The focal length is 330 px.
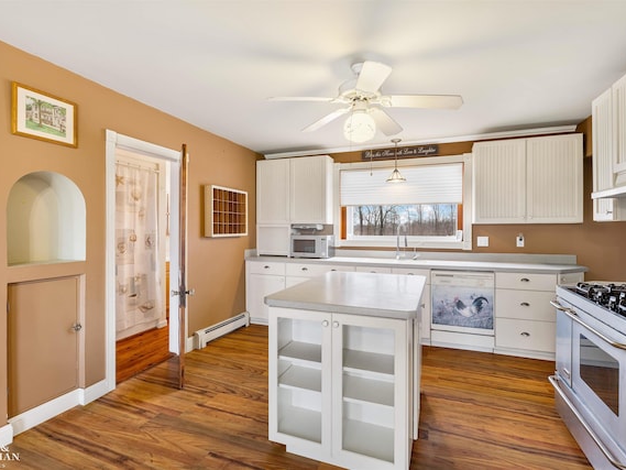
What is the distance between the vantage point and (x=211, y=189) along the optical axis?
3.76 meters

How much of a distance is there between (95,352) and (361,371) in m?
2.12

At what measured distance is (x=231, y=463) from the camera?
189cm

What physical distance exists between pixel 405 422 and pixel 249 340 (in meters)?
2.57

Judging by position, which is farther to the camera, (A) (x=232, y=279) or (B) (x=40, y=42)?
(A) (x=232, y=279)

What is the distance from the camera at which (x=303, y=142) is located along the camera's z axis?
14.3 ft

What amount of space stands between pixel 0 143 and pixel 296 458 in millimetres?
2576

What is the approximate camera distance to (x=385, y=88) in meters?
2.68

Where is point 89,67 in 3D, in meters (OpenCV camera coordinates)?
(-1.58, -1.18, 2.31)

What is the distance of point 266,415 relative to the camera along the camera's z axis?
2372 mm

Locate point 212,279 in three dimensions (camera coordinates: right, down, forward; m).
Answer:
(-1.19, 0.52, 3.92)

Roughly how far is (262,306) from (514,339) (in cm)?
294

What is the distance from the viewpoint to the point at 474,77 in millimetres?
2520

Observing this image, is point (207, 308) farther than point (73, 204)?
Yes

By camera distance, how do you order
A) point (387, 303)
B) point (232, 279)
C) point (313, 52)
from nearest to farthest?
point (387, 303), point (313, 52), point (232, 279)

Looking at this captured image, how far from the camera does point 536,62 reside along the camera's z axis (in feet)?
7.54

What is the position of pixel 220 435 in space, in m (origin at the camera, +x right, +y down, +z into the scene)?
(-0.60, 1.30, 2.15)

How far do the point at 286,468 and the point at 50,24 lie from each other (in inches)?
111

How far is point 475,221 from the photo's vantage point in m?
3.91

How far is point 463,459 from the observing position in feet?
6.49

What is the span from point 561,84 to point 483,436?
8.70 ft

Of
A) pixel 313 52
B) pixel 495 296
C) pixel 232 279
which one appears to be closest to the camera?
pixel 313 52

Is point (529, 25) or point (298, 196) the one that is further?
point (298, 196)
